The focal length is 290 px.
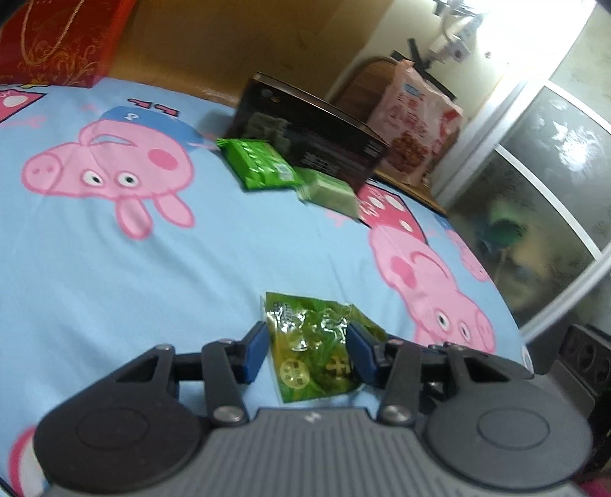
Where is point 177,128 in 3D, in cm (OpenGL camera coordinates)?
(-15.3, 15.1, -27.1)

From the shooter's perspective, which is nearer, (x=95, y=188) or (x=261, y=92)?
(x=95, y=188)

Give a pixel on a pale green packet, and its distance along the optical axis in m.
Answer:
(330,189), 0.304 m

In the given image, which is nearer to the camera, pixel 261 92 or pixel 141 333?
pixel 141 333

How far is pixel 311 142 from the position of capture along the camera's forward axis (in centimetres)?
32.7

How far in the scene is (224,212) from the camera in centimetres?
21.5

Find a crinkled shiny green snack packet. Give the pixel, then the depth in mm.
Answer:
(315, 346), 159 mm

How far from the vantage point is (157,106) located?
0.943 feet

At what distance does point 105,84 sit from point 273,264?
0.385 m

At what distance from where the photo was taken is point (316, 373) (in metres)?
0.150

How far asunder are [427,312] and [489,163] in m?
0.614

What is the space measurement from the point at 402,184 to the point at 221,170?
40.4 centimetres

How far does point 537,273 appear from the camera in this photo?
1.741 feet

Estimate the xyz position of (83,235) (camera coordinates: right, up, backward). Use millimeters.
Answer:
(-138, 16, -130)

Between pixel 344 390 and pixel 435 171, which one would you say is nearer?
pixel 344 390

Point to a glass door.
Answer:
(534, 210)

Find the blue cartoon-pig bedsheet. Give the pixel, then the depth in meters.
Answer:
(152,267), 0.148 meters

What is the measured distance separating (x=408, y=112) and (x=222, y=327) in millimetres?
511

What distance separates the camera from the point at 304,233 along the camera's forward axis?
253 millimetres

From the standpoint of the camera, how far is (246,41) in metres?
0.367

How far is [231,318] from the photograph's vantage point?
0.515ft

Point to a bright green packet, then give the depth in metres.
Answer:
(259, 164), 0.263 metres

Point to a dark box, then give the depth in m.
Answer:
[309,145], 0.329 m
